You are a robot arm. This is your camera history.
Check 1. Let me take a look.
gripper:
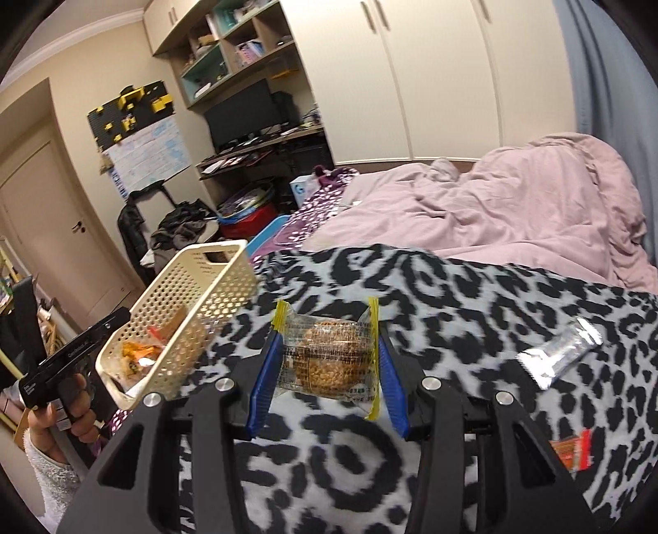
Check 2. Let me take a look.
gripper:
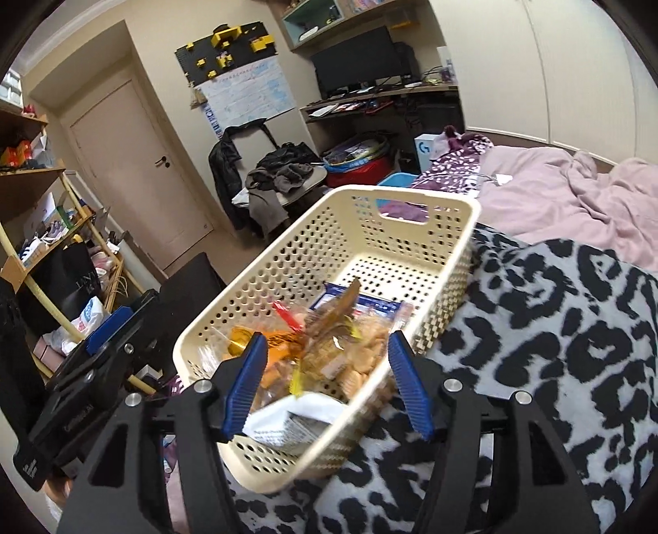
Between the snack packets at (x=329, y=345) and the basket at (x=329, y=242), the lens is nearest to the snack packets.
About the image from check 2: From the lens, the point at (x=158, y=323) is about 11.7 cm away.
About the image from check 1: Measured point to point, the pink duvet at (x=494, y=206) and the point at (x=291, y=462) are 72.8 cm apart.
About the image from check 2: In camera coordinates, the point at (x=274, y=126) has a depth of 183.5 cm.
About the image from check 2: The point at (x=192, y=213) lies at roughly 242.6 cm from the camera.
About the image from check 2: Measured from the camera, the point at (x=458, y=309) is 19.0 cm away.
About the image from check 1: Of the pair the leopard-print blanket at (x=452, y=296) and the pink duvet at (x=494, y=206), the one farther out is the pink duvet.
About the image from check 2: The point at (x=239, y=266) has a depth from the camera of 185.6 cm.
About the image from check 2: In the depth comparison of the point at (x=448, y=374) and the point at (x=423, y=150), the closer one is the point at (x=448, y=374).
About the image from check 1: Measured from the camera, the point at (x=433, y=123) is 92.8 cm away.
